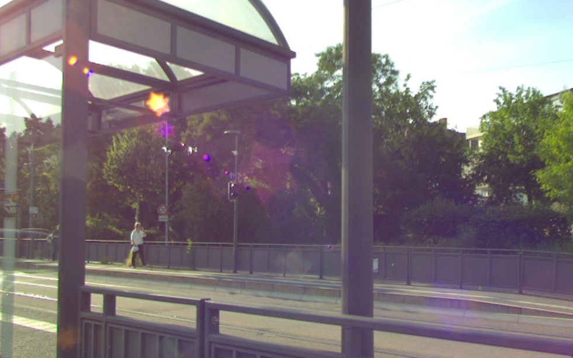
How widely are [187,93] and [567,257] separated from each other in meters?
20.6

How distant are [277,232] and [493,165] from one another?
12.3m

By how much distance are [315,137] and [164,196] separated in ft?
48.5

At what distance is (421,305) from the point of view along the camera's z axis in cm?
1149

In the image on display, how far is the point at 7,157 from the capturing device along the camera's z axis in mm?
3554

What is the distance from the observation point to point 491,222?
77.7 ft

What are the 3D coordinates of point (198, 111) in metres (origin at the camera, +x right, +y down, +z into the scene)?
(-0.76, -0.57, 5.10)

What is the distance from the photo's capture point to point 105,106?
6222mm

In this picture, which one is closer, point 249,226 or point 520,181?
point 520,181

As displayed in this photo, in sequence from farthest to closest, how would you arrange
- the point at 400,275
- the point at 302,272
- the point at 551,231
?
the point at 551,231, the point at 302,272, the point at 400,275

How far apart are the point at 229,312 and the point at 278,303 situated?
1.80 m

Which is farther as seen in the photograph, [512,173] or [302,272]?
[512,173]

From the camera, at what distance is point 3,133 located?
3.57 m

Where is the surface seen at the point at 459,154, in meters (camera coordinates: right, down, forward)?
(10.48, -1.44, 35.65)

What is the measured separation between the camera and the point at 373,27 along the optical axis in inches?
82.3

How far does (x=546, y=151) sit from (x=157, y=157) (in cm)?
1599

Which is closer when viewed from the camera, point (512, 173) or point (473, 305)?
point (473, 305)

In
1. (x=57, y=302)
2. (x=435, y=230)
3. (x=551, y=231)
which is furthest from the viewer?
(x=435, y=230)

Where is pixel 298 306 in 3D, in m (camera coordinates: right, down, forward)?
(0.26, 2.72, 12.66)

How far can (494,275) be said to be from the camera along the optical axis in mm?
13439

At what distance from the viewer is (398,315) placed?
11342mm

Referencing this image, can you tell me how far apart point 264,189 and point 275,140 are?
251 inches

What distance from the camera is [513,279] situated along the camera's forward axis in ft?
42.9
